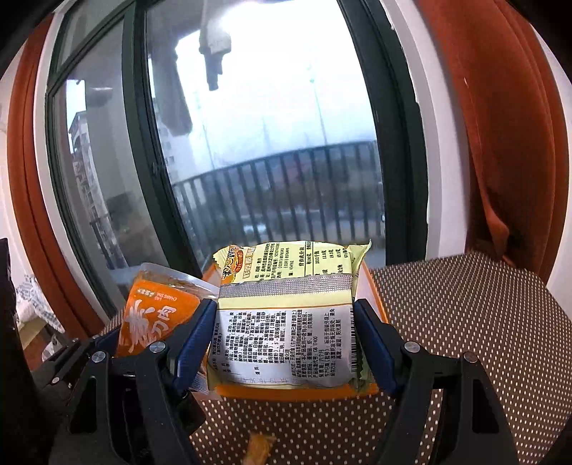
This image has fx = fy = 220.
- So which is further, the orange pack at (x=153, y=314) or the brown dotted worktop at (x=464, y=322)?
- The brown dotted worktop
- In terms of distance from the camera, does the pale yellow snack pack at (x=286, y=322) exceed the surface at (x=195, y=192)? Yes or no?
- No
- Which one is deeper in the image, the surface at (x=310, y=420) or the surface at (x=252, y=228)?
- The surface at (x=252, y=228)
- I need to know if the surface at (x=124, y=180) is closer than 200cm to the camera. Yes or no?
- Yes
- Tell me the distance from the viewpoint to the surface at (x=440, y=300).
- 34.4cm
